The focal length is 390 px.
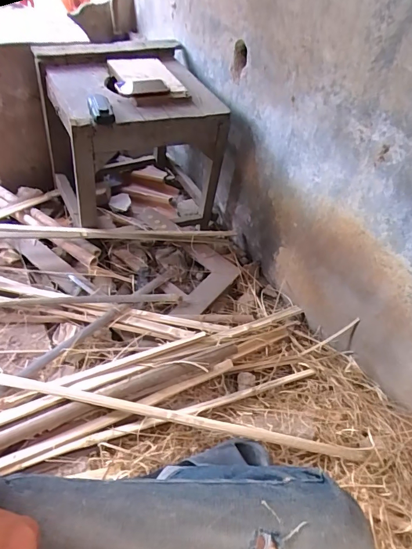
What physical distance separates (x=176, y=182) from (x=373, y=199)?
2.934 ft

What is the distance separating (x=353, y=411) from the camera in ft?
2.916

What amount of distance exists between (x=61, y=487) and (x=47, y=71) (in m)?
1.155

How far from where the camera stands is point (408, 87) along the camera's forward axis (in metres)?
0.692

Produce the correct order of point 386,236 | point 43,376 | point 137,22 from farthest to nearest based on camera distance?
point 137,22, point 43,376, point 386,236

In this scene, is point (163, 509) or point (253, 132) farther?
point (253, 132)

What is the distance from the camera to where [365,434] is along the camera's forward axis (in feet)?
2.780

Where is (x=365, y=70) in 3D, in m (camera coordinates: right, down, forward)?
(0.299, -0.381, 0.736)

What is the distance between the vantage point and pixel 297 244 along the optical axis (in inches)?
42.53

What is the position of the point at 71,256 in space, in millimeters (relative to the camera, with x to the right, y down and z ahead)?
(-404, -53, 1180)

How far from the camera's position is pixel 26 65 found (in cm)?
119.3

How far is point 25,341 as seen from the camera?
97.5cm

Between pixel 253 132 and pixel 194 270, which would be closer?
pixel 253 132

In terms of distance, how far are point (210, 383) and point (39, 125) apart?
39.28 inches

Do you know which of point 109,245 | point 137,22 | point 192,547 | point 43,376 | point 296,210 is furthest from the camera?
point 137,22

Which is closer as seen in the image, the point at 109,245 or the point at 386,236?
the point at 386,236

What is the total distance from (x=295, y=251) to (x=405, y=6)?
0.593m

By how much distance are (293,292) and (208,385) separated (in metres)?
0.396

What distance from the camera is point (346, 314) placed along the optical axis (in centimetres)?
98.7

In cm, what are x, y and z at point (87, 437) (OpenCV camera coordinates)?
(-24.0, 33.2, 80.1)

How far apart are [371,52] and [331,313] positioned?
0.598 meters

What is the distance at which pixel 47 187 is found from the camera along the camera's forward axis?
1.395 meters

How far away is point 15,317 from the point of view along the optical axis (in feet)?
3.321
